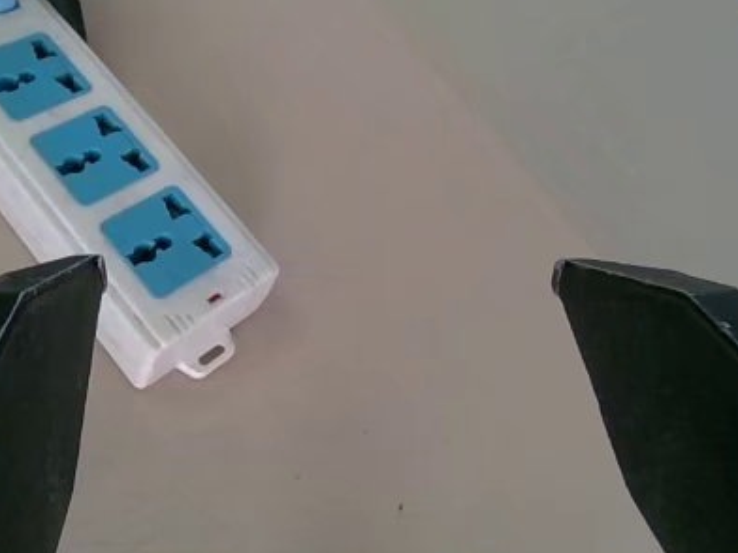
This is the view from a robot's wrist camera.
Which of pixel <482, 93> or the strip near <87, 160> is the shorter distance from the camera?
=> The strip near <87, 160>
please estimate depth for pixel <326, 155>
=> 343 millimetres
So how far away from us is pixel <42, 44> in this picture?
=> 254 millimetres
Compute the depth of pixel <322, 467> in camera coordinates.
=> 269 millimetres
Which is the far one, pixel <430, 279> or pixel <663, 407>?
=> Pixel <430, 279>
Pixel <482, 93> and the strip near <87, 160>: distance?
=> 225 millimetres
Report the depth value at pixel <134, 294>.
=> 227 millimetres
